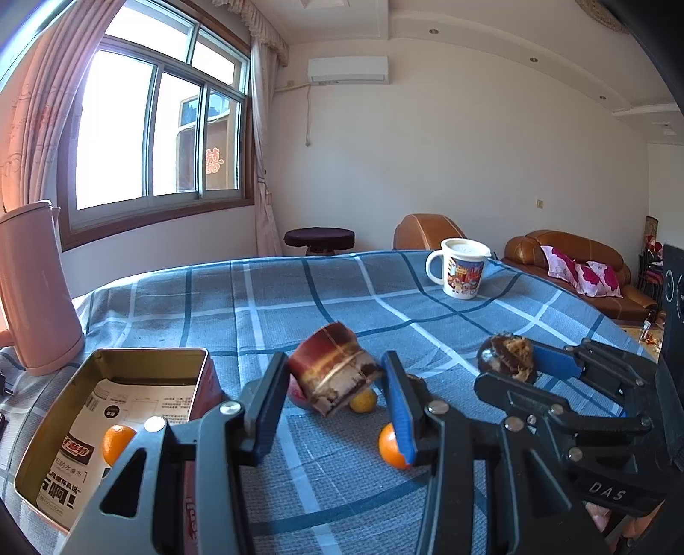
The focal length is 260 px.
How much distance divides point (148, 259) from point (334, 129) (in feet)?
6.669

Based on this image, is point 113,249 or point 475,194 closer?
point 113,249

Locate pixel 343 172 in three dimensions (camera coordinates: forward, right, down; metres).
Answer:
(2.343, 0.083, -1.163)

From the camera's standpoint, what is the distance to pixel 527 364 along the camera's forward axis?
11.1 centimetres

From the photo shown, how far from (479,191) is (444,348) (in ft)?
8.303

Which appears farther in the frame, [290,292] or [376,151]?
[376,151]

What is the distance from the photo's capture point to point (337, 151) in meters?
2.278

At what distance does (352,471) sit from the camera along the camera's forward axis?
6.17 inches

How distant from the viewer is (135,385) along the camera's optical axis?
20.9 cm

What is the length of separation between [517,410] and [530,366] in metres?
0.034

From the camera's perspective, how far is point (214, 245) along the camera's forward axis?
1772 mm

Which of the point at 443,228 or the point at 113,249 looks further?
the point at 443,228

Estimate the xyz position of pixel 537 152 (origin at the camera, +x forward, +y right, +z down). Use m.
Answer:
(1.886, 2.214, -1.524)

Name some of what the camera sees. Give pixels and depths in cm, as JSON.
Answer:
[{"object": "firm banded stalk", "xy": [331, 372], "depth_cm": 9.9}, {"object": "tabletop", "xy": [299, 295], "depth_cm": 42.7}]

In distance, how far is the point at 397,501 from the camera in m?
0.129

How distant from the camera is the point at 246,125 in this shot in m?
1.938

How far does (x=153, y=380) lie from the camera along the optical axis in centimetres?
21.9

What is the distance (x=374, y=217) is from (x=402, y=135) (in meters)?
0.886
